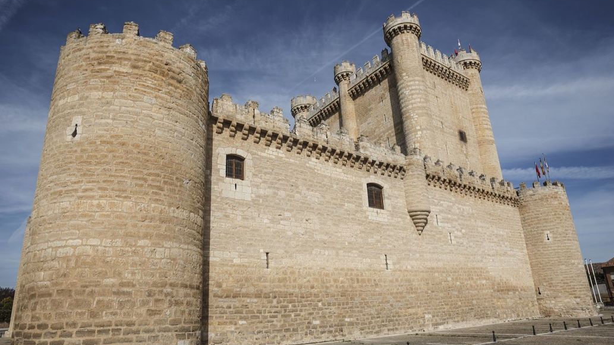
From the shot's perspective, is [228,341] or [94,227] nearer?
[94,227]

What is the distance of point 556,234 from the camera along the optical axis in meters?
22.7

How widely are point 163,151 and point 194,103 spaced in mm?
1948

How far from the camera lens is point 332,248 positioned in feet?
44.4

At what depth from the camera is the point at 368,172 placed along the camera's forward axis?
16.3 meters

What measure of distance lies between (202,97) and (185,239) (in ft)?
13.9

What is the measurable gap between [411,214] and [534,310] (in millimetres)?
11454

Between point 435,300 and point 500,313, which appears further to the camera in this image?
point 500,313

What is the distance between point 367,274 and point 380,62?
14.8m

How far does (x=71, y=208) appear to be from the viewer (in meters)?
7.91

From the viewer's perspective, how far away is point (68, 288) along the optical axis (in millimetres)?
7287

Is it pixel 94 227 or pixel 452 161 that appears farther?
pixel 452 161

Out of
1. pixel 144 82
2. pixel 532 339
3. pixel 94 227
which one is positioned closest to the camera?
pixel 94 227

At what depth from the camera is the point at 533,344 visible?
10.3 meters

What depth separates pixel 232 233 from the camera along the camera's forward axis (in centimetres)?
1124

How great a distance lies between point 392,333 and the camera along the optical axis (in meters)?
14.2

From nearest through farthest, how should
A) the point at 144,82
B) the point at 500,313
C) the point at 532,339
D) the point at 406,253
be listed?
1. the point at 144,82
2. the point at 532,339
3. the point at 406,253
4. the point at 500,313

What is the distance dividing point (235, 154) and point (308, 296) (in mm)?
5194

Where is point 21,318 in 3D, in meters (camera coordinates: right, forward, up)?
(-5.79, 7.32, -2.96)

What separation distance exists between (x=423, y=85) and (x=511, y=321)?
13255mm

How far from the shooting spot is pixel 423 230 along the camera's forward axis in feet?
56.0

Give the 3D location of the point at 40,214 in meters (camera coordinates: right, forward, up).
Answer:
(-5.90, 8.07, -0.93)

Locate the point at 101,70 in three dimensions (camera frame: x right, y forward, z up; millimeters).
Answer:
(-5021, 9101, 2498)
